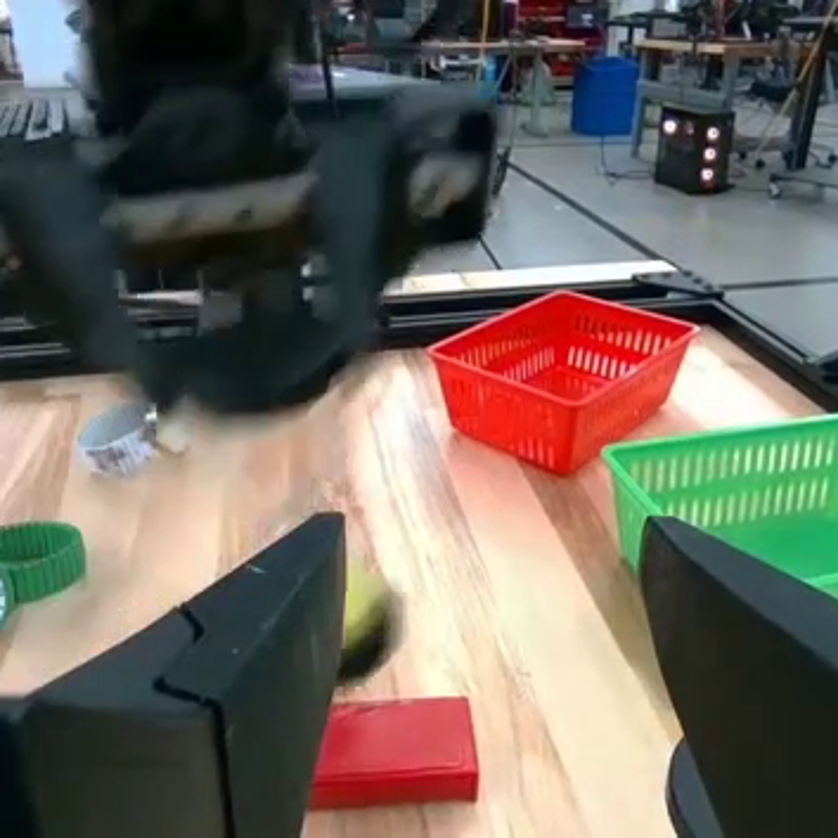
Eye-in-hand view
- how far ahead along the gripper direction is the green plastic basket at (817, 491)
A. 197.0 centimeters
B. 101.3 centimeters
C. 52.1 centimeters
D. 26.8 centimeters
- D.
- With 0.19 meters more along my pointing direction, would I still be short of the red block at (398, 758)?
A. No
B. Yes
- A.
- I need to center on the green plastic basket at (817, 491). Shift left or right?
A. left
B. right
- B.
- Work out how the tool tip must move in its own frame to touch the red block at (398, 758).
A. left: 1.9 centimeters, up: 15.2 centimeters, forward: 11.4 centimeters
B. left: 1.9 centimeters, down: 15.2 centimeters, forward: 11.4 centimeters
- B.
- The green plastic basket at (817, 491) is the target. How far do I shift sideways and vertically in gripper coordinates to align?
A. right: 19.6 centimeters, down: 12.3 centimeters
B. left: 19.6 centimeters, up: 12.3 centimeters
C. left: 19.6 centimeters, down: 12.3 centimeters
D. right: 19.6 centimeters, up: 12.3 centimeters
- A.
